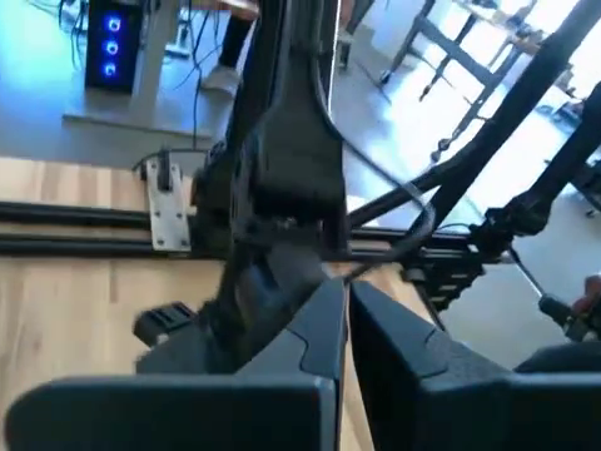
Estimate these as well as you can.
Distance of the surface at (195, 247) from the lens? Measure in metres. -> 0.58 m
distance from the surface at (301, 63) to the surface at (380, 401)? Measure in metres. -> 0.26 m
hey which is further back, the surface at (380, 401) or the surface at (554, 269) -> the surface at (554, 269)
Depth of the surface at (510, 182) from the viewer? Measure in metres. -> 3.22 m
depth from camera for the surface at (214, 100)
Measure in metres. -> 2.61 m
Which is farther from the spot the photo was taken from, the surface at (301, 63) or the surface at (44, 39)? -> the surface at (44, 39)
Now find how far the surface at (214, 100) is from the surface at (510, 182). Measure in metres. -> 2.37 m
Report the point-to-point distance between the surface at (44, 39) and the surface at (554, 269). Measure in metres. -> 3.61 m
